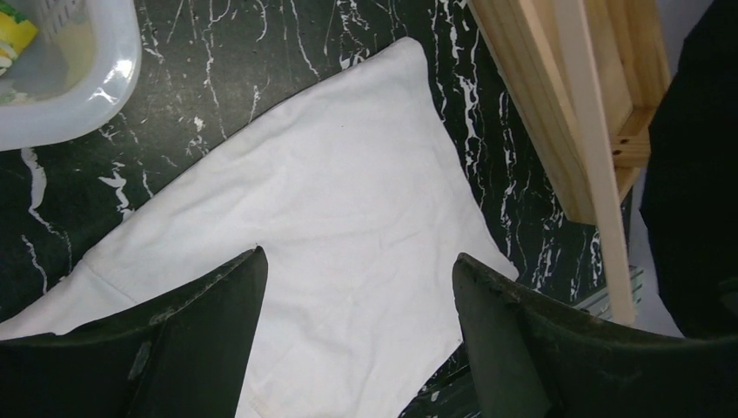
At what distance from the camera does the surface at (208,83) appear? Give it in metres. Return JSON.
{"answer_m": 0.249}

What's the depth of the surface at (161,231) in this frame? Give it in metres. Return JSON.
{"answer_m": 0.235}

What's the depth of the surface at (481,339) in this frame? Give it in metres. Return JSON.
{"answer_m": 0.113}

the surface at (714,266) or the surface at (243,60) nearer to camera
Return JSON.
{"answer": "surface at (243,60)"}

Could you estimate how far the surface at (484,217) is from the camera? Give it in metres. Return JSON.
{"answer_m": 0.420}

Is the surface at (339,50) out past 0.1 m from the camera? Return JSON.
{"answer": true}

